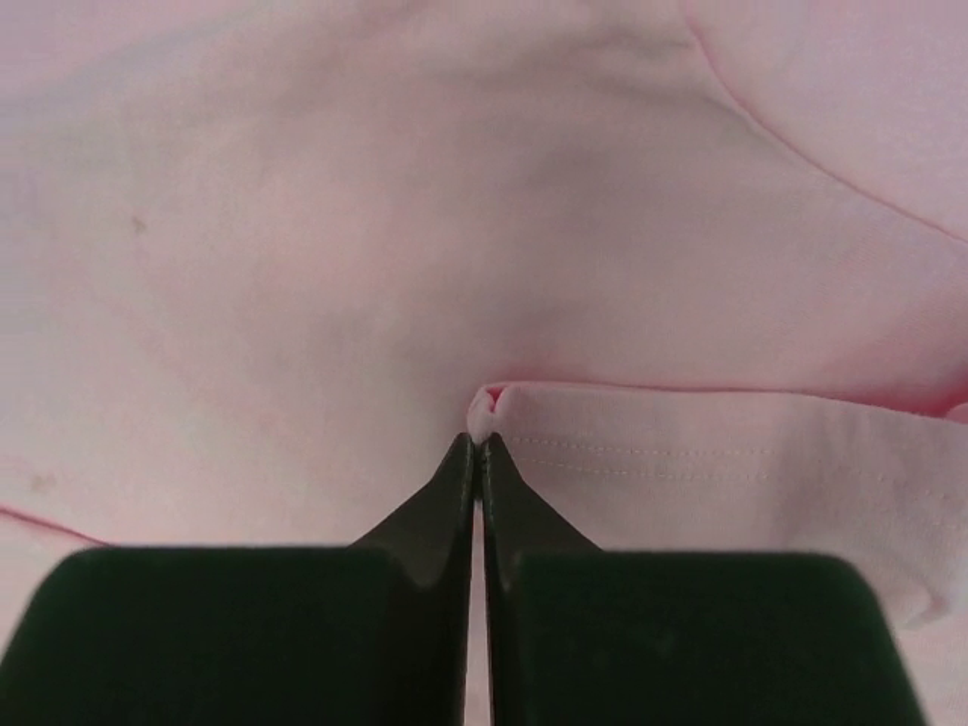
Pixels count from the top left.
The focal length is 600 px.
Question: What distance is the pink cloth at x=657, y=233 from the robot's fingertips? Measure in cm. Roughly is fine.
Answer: Measured at the fingertips, my distance to the pink cloth is 7 centimetres.

